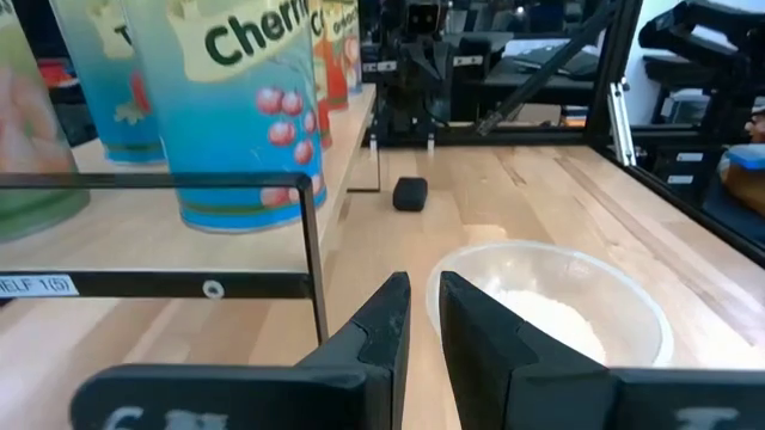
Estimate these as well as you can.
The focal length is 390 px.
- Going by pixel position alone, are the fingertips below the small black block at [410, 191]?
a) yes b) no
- a) yes
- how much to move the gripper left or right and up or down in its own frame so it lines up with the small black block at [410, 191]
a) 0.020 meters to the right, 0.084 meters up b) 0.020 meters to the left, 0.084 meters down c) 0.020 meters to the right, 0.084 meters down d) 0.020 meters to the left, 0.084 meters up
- c) 0.020 meters to the right, 0.084 meters down
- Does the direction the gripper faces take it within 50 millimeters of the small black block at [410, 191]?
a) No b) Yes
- a) No
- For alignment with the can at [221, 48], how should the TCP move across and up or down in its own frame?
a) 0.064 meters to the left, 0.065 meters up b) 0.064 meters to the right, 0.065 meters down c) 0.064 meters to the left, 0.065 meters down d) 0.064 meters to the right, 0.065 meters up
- a) 0.064 meters to the left, 0.065 meters up
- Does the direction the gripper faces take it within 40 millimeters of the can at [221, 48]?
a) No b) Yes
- a) No
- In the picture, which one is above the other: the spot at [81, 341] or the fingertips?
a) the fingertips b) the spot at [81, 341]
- a) the fingertips
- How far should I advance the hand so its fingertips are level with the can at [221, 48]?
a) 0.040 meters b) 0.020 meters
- a) 0.040 meters
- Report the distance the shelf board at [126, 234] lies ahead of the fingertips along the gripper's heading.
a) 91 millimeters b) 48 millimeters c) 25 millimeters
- b) 48 millimeters
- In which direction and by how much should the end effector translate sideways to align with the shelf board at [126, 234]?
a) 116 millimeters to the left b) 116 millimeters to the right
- a) 116 millimeters to the left
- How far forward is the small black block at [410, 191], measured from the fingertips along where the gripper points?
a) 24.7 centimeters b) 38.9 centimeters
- b) 38.9 centimeters
